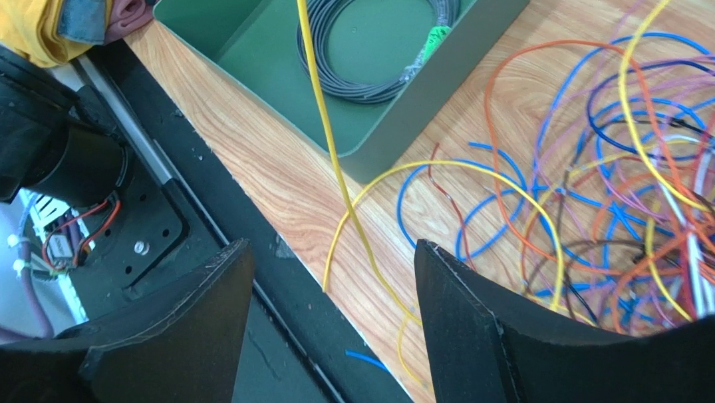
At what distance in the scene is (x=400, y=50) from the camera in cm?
31.1

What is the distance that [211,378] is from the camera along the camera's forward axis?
0.10 m

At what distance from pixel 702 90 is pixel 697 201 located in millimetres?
92

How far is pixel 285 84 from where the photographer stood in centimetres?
33.3

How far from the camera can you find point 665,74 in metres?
0.26

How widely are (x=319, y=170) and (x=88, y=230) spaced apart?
0.20m

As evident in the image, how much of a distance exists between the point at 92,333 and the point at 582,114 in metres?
0.28

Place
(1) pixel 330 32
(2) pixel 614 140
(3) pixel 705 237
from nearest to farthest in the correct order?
1. (3) pixel 705 237
2. (2) pixel 614 140
3. (1) pixel 330 32

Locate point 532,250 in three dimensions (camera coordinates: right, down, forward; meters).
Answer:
(0.099, 0.028, 0.249)

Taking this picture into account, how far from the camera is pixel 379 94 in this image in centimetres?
29.7

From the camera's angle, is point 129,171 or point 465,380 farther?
point 129,171

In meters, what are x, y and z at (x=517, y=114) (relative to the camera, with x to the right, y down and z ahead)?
(0.100, -0.055, 0.276)

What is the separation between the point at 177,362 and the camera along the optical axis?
0.08m

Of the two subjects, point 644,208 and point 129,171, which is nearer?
point 644,208

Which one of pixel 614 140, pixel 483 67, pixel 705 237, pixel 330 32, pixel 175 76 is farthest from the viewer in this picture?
pixel 175 76

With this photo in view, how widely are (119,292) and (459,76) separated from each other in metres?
0.29

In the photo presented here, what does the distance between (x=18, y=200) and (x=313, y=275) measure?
0.31 meters

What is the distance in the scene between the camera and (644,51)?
10.44 inches

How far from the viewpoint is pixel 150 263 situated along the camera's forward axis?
0.31 meters

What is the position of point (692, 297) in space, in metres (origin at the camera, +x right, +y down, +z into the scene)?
(0.149, 0.043, 0.198)

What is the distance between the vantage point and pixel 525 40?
0.947 feet

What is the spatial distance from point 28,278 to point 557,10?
451 millimetres

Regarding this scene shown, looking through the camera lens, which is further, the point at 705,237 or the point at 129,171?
the point at 129,171
